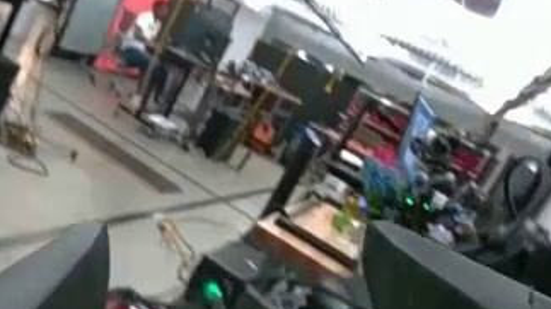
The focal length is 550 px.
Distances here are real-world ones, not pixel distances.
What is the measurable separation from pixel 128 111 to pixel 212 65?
1062 mm

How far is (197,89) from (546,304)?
567.1 cm

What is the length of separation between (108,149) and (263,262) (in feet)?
9.980

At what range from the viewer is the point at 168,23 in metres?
5.508

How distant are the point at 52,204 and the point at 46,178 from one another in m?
0.350

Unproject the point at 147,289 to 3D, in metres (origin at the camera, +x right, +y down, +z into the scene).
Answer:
(-0.659, 0.693, 2.782)

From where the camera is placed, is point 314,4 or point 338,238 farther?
point 314,4

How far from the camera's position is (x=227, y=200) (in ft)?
15.977

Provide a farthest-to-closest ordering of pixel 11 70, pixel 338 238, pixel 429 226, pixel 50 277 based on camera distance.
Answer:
pixel 11 70 > pixel 338 238 > pixel 429 226 > pixel 50 277

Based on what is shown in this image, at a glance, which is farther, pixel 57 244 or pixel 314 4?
pixel 314 4

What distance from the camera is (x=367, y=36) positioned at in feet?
17.588

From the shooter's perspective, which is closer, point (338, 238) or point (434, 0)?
point (338, 238)

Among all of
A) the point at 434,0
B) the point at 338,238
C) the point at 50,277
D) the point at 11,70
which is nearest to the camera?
the point at 50,277

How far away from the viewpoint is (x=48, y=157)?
365.5cm

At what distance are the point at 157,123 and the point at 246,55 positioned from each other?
3.724 feet

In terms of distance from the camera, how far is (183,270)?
3.180 m

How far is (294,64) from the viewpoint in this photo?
5.502 meters

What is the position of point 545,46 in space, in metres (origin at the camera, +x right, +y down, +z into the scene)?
(2.303, -0.932, 5.150)

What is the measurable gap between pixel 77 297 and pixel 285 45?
5.506 metres

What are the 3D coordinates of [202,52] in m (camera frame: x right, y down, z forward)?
(-0.746, -1.030, 5.524)

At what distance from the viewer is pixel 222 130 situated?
5691 mm

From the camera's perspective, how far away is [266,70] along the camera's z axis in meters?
5.532

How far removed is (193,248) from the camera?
3.514 metres
